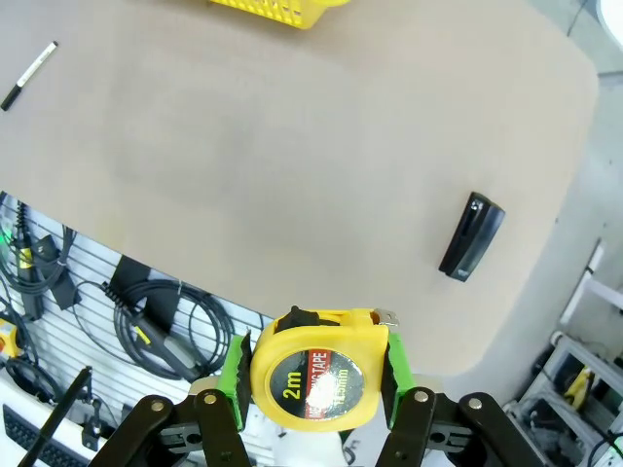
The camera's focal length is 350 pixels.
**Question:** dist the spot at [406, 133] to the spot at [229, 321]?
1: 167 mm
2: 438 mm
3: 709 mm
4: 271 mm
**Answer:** 2

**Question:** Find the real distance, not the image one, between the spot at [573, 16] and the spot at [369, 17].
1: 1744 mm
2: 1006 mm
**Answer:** 1

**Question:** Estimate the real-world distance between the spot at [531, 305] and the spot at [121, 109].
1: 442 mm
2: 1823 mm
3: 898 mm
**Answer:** 2

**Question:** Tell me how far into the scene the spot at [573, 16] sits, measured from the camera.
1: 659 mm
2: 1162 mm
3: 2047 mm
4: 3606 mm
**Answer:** 2

